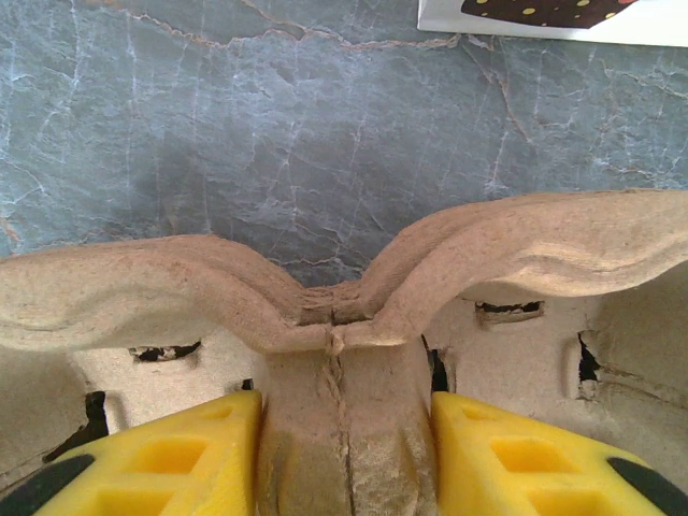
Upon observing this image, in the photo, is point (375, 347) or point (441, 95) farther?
point (441, 95)

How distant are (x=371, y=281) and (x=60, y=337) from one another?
2.52 inches

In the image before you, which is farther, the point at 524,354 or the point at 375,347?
the point at 524,354

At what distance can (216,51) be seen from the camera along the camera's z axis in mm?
144

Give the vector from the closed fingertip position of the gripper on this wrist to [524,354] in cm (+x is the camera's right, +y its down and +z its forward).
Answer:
(5.0, -0.7, 2.7)

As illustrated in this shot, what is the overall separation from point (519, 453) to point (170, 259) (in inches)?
2.82

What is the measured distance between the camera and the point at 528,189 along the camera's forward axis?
0.150 meters

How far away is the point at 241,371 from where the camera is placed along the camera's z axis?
4.88 inches

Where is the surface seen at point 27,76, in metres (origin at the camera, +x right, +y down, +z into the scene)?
(-0.112, -0.062, 0.145)

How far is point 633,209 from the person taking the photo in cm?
7.6

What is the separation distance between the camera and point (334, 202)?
151 mm

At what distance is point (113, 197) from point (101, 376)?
65 mm

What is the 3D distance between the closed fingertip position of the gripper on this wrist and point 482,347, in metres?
0.046

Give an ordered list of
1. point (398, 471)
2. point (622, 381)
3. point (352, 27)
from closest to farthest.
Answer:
point (398, 471) < point (622, 381) < point (352, 27)

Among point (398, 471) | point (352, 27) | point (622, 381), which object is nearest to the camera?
point (398, 471)

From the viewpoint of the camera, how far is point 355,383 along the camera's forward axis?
0.078 metres

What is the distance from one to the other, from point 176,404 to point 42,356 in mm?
38

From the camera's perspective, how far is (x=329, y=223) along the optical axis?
152mm

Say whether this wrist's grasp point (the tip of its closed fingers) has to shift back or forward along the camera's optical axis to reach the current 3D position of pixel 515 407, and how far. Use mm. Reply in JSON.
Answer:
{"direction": "forward", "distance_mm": 30}

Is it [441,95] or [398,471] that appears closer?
[398,471]

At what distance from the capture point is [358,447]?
74 mm

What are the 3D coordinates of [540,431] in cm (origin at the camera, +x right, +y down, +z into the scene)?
(3.3, 3.0, 7.2)

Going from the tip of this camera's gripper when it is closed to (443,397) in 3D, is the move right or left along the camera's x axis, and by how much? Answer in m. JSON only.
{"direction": "right", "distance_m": 0.019}

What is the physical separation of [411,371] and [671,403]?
0.073 m

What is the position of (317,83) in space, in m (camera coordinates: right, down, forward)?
(-0.011, -0.059, 0.145)

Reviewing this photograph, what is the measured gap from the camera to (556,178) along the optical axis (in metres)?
0.150

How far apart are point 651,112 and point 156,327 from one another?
0.173 m
